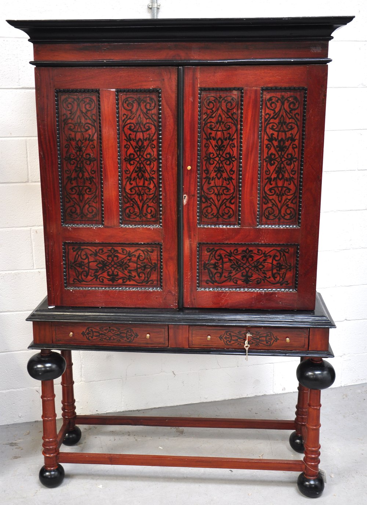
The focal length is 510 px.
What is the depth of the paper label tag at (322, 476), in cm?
267.8
